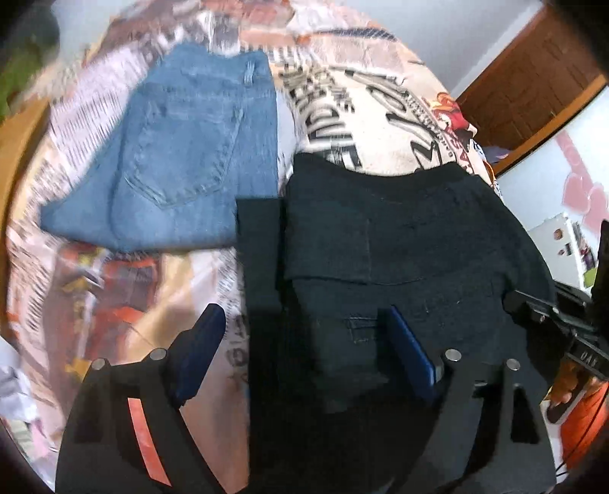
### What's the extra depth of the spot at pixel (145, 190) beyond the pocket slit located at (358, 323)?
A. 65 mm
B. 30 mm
A.

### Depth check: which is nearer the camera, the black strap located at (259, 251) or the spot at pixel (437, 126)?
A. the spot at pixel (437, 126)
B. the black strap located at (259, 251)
B.

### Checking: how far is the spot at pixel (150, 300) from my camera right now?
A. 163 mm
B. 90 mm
A.

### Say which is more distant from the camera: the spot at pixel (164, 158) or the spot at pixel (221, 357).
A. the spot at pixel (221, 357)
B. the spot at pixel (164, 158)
B.

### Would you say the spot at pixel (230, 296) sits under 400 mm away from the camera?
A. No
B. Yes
B.

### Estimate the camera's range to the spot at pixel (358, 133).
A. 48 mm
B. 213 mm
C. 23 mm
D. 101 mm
B.

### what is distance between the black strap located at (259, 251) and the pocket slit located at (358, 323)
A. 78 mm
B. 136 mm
A.

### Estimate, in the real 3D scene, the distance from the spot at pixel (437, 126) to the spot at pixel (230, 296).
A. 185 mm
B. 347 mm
B.

